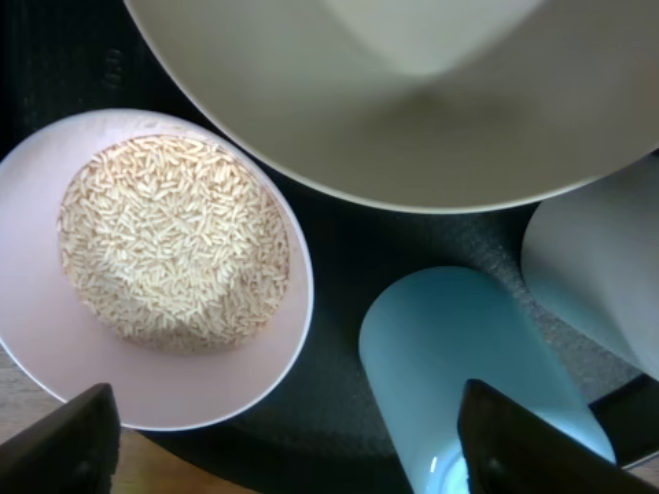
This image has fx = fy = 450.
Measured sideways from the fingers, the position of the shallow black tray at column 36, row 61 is 0.103 m to the left.
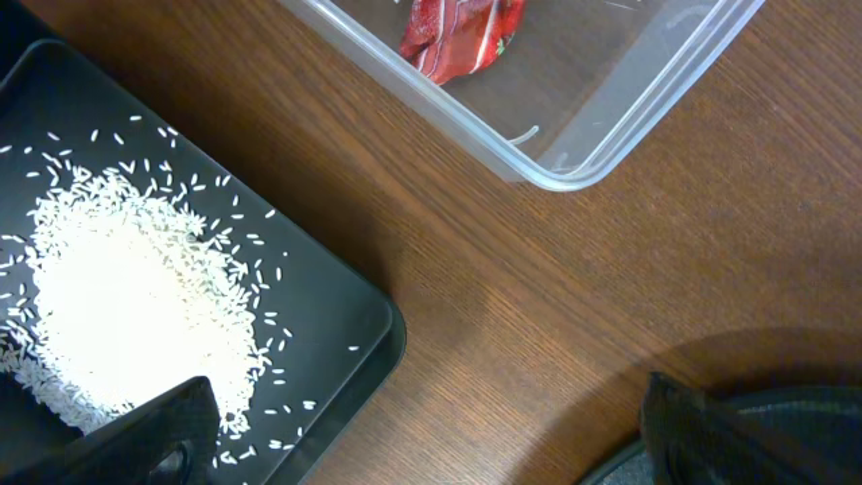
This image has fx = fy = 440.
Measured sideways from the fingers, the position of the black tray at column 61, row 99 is 0.202 m to the left.
